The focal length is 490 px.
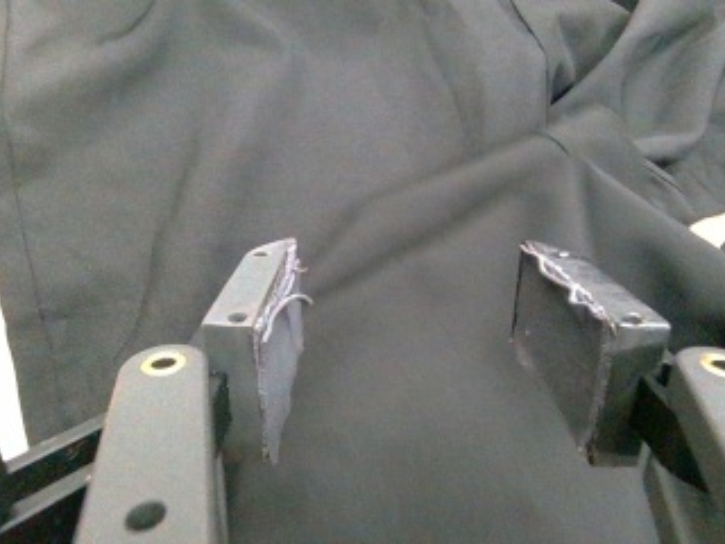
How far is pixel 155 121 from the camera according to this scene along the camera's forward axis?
0.611 feet

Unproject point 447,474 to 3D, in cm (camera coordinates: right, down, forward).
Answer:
(2.9, 7.0, 17.0)

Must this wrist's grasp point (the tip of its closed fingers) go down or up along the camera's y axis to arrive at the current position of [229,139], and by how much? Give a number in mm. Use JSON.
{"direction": "up", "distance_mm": 54}

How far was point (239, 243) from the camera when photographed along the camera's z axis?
0.174 meters

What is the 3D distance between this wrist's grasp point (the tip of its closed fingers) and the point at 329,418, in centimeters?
7.7

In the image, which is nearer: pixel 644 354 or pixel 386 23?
pixel 644 354

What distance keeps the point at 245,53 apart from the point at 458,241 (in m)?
0.125

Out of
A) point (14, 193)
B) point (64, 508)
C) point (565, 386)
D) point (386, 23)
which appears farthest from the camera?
point (386, 23)

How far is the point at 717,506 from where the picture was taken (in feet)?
0.193

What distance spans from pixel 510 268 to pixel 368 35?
0.139 m

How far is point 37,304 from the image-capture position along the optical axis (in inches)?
5.68

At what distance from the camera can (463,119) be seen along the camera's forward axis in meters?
0.241

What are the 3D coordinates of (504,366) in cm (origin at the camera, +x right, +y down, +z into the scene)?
(5.4, 3.6, 18.9)

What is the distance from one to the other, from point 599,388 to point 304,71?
7.55 inches

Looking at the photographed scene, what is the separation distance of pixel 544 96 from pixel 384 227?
0.143 metres

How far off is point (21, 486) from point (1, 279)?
0.107m

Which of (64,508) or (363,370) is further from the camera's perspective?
(363,370)

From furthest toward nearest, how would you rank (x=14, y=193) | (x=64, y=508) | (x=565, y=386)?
(x=14, y=193) > (x=565, y=386) > (x=64, y=508)

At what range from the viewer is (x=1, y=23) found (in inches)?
7.29

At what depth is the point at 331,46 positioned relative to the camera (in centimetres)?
23.6

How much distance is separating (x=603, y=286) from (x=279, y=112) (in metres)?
0.160

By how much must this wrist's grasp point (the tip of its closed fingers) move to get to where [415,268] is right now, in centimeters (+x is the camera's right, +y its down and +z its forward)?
(1.2, -0.3, 8.5)

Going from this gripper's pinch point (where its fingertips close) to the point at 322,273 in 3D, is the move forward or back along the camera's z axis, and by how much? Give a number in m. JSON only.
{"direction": "forward", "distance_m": 0.070}

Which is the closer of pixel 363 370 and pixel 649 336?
pixel 649 336

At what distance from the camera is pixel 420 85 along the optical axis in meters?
0.242

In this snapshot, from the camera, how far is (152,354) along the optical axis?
7.2 cm

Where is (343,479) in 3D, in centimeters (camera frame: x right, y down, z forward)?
(-0.6, 6.9, 16.2)
